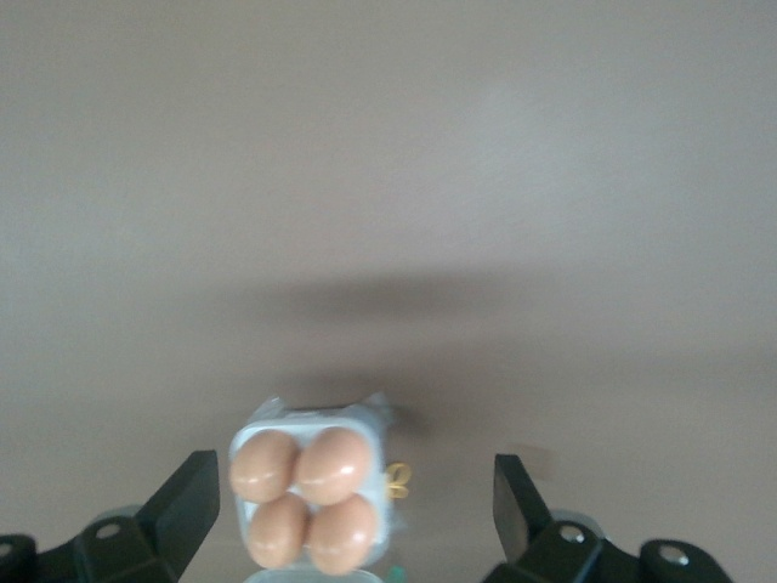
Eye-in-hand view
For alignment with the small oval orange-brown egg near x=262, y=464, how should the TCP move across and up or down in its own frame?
Move 6.6 cm to the left and 5.8 cm down.
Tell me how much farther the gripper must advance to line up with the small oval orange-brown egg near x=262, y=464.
Estimated 11.6 cm.
